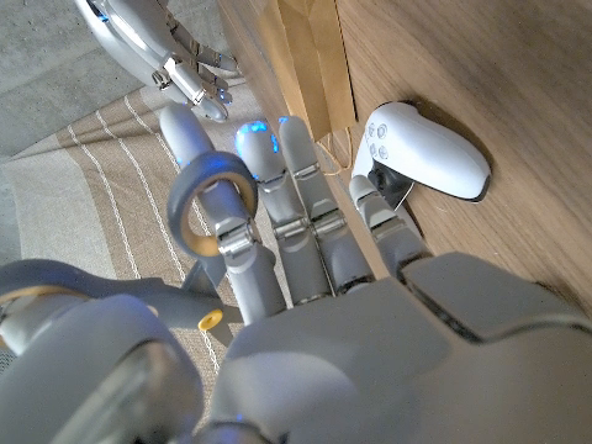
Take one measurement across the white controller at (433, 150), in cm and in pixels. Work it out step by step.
True span ≈ 9.3 cm
Opposite edges: (364, 136), (485, 161)
Span in pixels = √((485 - 364)² + (161 - 136)²) = 124 px
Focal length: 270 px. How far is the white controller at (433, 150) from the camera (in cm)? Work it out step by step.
Distance from the camera = focal length × true span / span in pixels = 270 × 9.3 / 124 = 20.2 cm
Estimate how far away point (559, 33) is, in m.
0.134
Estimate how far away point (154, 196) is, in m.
0.829
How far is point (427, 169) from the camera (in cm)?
20.5
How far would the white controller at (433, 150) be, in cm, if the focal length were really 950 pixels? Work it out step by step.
Distance from the camera = focal length × true span / span in pixels = 950 × 9.3 / 124 = 71.2 cm
